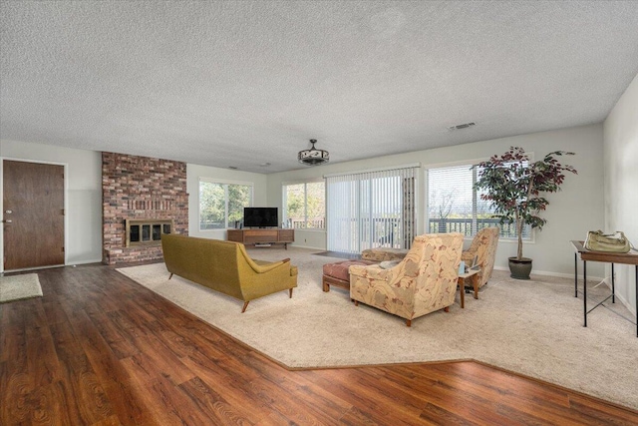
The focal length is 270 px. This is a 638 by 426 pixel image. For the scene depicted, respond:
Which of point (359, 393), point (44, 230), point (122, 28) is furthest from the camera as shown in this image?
point (44, 230)

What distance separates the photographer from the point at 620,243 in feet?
7.68

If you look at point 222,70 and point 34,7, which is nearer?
point 34,7

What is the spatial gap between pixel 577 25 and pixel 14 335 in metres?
5.35

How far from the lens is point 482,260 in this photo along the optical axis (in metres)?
3.66

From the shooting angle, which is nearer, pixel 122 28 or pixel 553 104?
pixel 122 28

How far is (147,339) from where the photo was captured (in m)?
2.40

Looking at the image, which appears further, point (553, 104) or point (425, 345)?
point (553, 104)

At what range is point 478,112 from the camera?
146 inches

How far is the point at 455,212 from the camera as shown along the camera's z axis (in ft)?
18.6

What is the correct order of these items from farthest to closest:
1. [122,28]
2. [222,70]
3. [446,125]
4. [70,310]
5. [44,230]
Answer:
[44,230] → [446,125] → [70,310] → [222,70] → [122,28]

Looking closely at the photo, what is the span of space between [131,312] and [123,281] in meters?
1.73

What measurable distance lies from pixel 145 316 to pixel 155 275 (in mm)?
2098

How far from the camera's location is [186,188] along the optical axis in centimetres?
754

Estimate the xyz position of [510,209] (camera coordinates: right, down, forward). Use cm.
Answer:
(316, -7, 446)

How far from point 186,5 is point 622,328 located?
14.9ft

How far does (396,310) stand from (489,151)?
13.6 feet

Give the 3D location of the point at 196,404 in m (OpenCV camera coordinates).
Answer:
(-0.72, 1.13, 1.59)

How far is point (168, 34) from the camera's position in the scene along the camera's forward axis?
2082mm

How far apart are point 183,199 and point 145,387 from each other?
20.6 ft

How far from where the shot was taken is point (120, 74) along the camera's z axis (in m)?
2.67

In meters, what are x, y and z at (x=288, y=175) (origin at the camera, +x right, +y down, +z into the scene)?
(-1.00, -1.25, 8.92)

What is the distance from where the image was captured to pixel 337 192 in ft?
25.2
